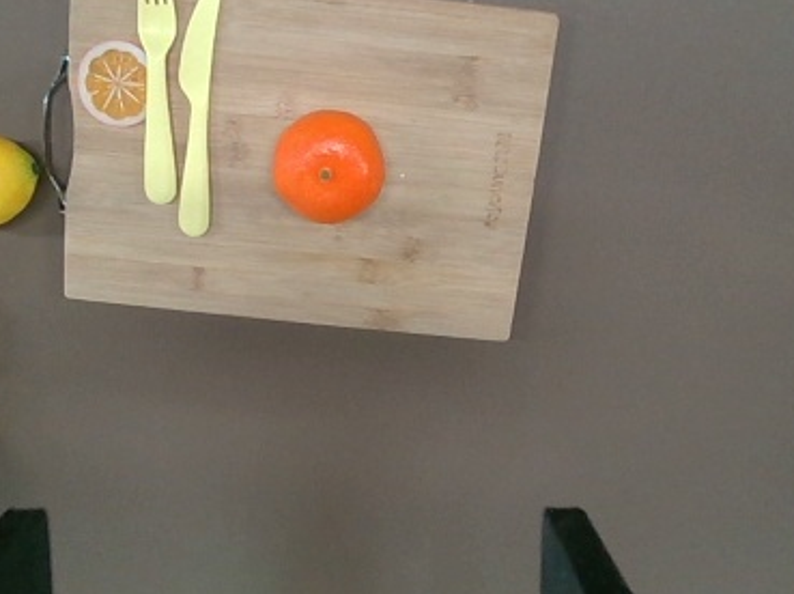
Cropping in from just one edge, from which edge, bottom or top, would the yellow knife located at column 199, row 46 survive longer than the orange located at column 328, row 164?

bottom

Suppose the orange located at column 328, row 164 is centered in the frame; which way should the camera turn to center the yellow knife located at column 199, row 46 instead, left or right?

left

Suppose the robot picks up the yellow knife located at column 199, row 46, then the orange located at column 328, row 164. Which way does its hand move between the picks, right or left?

right

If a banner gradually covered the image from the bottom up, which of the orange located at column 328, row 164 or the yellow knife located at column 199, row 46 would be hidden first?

the orange

